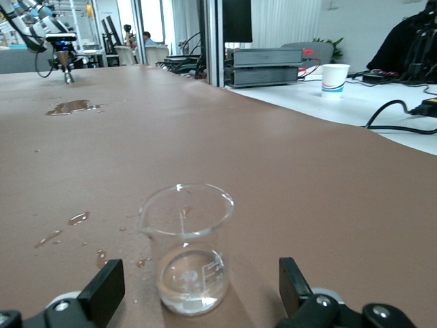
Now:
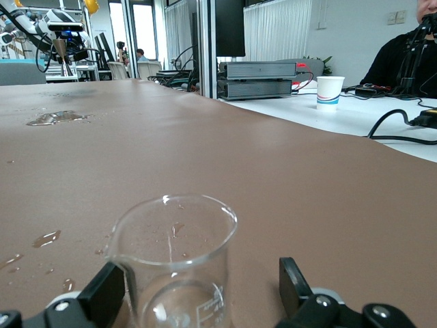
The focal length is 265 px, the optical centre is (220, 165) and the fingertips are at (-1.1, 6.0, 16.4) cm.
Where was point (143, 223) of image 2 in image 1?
[161, 206]
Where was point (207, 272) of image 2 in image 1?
[210, 245]
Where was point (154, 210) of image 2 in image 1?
[170, 196]
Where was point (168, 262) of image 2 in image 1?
[181, 233]
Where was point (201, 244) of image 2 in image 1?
[206, 223]
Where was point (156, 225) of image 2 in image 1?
[170, 208]
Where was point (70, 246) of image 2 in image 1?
[99, 224]
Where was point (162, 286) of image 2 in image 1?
[176, 254]
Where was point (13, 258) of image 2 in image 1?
[53, 233]
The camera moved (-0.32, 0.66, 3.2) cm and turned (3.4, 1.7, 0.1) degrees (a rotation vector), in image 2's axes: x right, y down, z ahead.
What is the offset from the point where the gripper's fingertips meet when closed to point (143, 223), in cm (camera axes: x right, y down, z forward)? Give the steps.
In image 1: (161, 206)
Lens distortion: small
Without the rotation = (161, 206) rotated by (-3.4, -1.7, -0.1) degrees = (152, 223)
Disparity in x = 152 - 143 = 9 px, too small to triangulate
Depth by eye ~ 21.0 cm
Right of the camera = (x - centre x) * depth / focal length = (143 - 220) * 21.0 / 265 = -6.1 cm
Down from the camera = (y - centre y) * depth / focal length = (223 - 165) * 21.0 / 265 = 4.6 cm
Offset = (right, down, depth) - fingertips = (-6.1, 4.6, 21.0) - (-1.1, 6.0, 16.4) = (-5.0, -1.4, 4.6) cm
Between the fingers? no
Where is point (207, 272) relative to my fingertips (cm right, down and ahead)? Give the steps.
In image 1: (210, 245)
Lens distortion: small
Without the rotation = (210, 245) rotated by (-3.4, -1.7, -0.1) degrees = (202, 263)
Disparity in y = 263 - 272 = -9 px, too small to triangulate
Depth by eye ~ 15.8 cm
Right of the camera = (x - centre x) * depth / focal length = (207 - 220) * 15.8 / 265 = -0.8 cm
Down from the camera = (y - centre y) * depth / focal length = (272 - 165) * 15.8 / 265 = 6.4 cm
Offset = (right, down, depth) - fingertips = (-0.8, 6.4, 15.8) - (-1.1, 6.0, 16.4) = (0.3, 0.4, -0.6) cm
Between the fingers? yes
